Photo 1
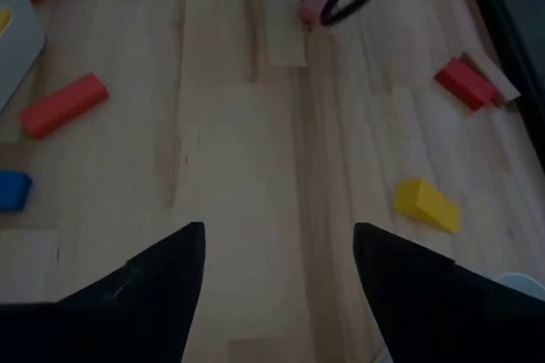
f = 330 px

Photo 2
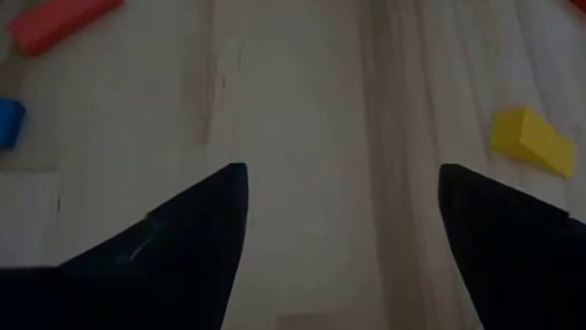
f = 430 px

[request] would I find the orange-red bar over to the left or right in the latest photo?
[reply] Left.
